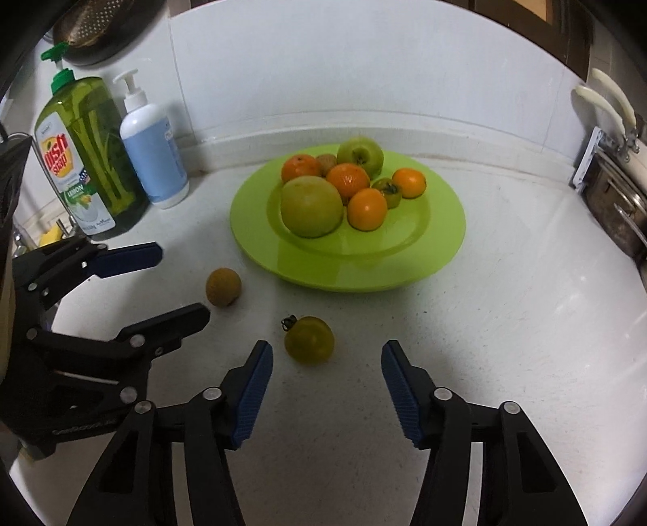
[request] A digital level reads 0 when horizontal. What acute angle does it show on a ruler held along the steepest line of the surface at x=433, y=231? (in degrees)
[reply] 18
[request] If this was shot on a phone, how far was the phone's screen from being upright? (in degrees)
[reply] 50
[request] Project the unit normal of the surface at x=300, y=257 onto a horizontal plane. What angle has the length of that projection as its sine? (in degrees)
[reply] 17
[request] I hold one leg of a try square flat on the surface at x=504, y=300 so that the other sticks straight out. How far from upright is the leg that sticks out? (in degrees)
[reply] 0
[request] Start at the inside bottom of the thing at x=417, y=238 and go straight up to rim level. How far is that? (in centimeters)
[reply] 1.4
